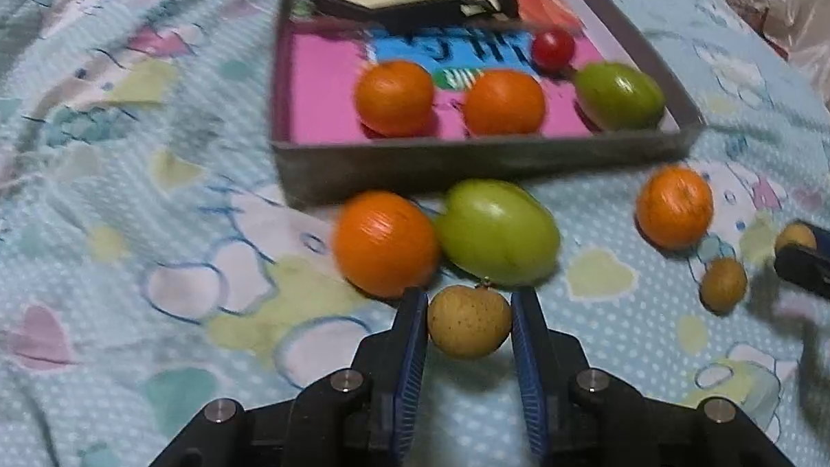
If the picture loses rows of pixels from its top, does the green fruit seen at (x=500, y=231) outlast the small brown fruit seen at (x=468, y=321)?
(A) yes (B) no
(B)
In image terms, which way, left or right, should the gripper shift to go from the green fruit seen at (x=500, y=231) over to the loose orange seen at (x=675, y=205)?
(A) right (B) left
(A)
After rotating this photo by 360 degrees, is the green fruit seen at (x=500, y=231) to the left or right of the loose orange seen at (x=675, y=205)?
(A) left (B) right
(A)
